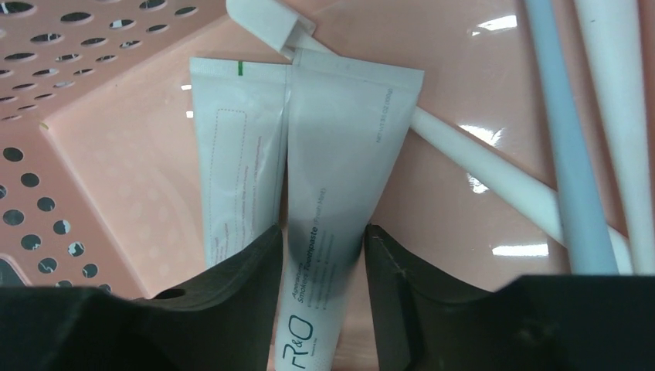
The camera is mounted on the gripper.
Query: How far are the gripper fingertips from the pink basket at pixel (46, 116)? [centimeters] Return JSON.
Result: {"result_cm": 15.7}
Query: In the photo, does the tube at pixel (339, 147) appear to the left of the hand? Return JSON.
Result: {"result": false}
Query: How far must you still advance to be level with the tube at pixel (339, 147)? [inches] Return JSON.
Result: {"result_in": 0.2}
